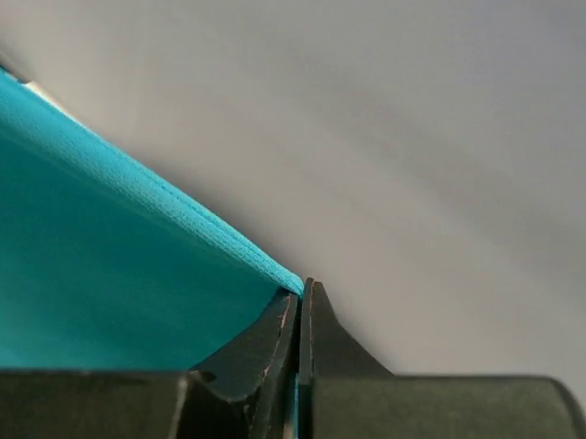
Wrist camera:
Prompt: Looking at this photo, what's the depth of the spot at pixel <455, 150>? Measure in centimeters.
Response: 47.9 cm

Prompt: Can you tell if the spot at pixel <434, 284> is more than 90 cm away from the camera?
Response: no

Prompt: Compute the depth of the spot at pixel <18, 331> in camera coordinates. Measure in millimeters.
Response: 186 mm

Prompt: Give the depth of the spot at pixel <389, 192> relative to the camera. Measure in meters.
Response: 0.555 m

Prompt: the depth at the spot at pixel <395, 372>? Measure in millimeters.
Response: 677 mm

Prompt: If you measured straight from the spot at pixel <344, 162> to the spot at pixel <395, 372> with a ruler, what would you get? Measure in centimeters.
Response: 32.9 cm

